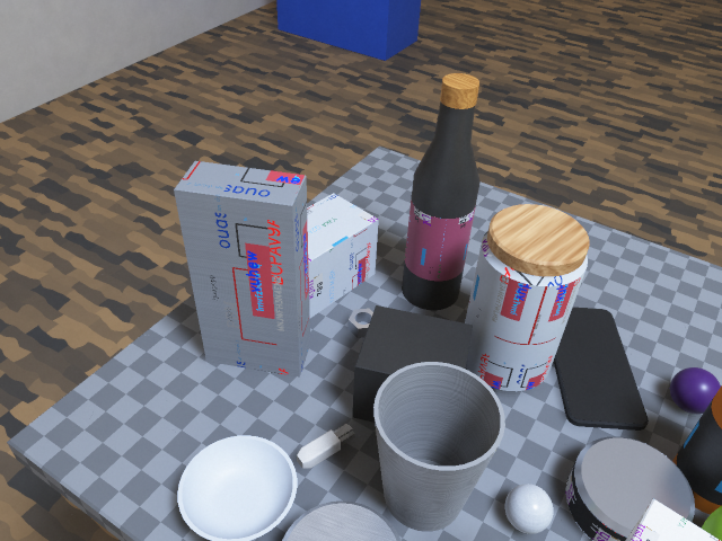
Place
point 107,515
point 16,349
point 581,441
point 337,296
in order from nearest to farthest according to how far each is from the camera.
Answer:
point 107,515 < point 581,441 < point 337,296 < point 16,349

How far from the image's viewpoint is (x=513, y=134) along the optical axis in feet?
8.487

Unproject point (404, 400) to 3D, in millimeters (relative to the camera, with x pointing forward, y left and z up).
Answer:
(463, -32, -95)

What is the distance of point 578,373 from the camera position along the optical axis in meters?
0.574

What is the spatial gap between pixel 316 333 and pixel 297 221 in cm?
17.3

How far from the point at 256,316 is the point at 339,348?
103mm

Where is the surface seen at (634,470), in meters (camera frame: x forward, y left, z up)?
(0.471, -0.203, -0.149)

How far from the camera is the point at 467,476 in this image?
401 mm

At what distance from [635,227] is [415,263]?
1763 mm

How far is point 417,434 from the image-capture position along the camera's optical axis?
0.490m

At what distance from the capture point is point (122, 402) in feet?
1.778

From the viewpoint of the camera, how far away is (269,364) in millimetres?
565

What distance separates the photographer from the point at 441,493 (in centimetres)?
41.3

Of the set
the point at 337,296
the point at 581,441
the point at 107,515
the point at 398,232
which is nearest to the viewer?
the point at 107,515

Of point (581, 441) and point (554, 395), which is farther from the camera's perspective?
point (554, 395)

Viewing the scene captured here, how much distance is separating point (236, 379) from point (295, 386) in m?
0.053

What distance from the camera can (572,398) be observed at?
553 mm

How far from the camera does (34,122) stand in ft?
8.277

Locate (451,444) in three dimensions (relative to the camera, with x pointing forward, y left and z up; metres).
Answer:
(0.486, -0.070, -0.134)

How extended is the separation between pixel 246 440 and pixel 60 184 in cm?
201.1

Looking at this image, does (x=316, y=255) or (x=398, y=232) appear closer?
(x=316, y=255)

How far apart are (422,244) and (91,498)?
1.134 ft

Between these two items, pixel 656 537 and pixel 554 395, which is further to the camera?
pixel 554 395
